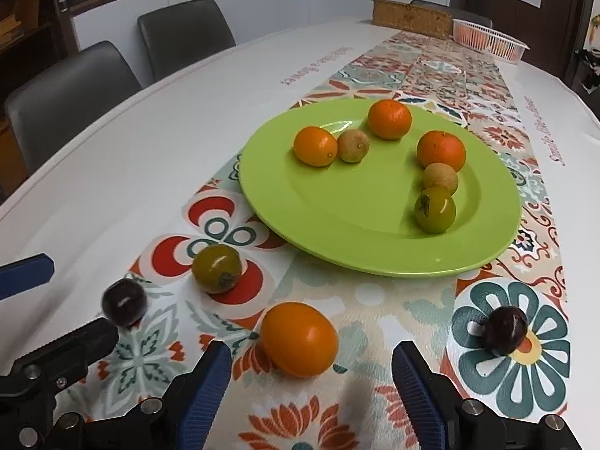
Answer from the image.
[request] Were the two exactly the same model, which would appear tinier in this gripper's view, the tan fruit near x=352, y=143 or the small orange fruit near x=297, y=336?
[reply] the tan fruit
[request] Would the white basket near x=479, y=38 have to move leftward in the picture to reach its centre?
[reply] yes
